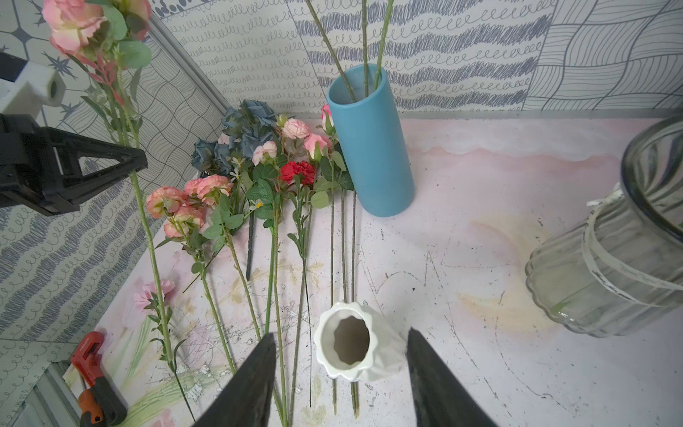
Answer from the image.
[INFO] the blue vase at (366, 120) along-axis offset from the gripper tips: 21.4cm
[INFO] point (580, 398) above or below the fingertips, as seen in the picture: below
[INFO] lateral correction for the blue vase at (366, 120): right
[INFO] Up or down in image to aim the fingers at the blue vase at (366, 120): up
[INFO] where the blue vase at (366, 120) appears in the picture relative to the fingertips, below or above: above
